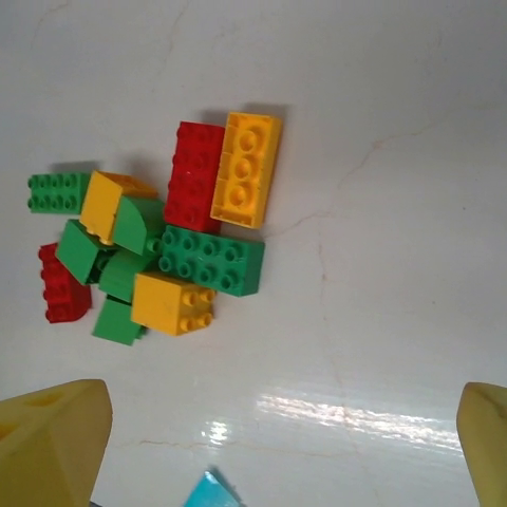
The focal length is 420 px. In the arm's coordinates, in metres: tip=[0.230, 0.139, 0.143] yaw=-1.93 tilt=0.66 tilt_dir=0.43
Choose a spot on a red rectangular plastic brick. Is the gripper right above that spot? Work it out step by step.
Red rectangular plastic brick: pixel (200, 139)
Spot straight below the gripper: (409, 315)
Offset right in the image ≈ -0.118 m
Offset up in the image ≈ 0.097 m
Image right, in the arm's axes = (cos(yaw), sin(yaw)) = (cos(-1.93), sin(-1.93)) = (-0.352, -0.936)
Image up, in the arm's axes = (-sin(yaw), cos(yaw)) = (0.936, -0.352)
Move = offset right * image right + offset up * image up = -0.118 * (-0.352, -0.936) + 0.097 * (0.936, -0.352) = (0.132, 0.076) m
New position = tip + move = (0.230, 0.139) + (0.132, 0.076) = (0.362, 0.215) m
Distance to move = sqrt(0.132^2 + 0.076^2) = 0.152 m
Lined up (within 0.02 m)? 0.152 >= 0.02, so no
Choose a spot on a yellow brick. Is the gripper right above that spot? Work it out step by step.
Yellow brick: pixel (106, 190)
Spot straight below the gripper: (409, 315)
Offset right in the image ≈ -0.188 m
Offset up in the image ≈ 0.070 m
Image right, in the arm's axes = (cos(yaw), sin(yaw)) = (cos(-1.93), sin(-1.93)) = (-0.352, -0.936)
Image up, in the arm's axes = (-sin(yaw), cos(yaw)) = (0.936, -0.352)
Move = offset right * image right + offset up * image up = -0.188 * (-0.352, -0.936) + 0.070 * (0.936, -0.352) = (0.132, 0.151) m
New position = tip + move = (0.230, 0.139) + (0.132, 0.151) = (0.362, 0.290) m
Distance to move = sqrt(0.132^2 + 0.151^2) = 0.201 m
Lined up (within 0.02 m)? 0.201 >= 0.02, so no
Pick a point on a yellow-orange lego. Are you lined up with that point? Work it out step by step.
Yellow-orange lego: pixel (251, 134)
Spot straight below the gripper: (409, 315)
Offset right in the image ≈ -0.087 m
Offset up in the image ≈ 0.099 m
Image right, in the arm's axes = (cos(yaw), sin(yaw)) = (cos(-1.93), sin(-1.93)) = (-0.352, -0.936)
Image up, in the arm's axes = (-sin(yaw), cos(yaw)) = (0.936, -0.352)
Move = offset right * image right + offset up * image up = -0.087 * (-0.352, -0.936) + 0.099 * (0.936, -0.352) = (0.123, 0.047) m
New position = tip + move = (0.230, 0.139) + (0.123, 0.047) = (0.353, 0.186) m
Distance to move = sqrt(0.123^2 + 0.047^2) = 0.132 m
Lined up (within 0.02 m)? 0.132 >= 0.02, so no
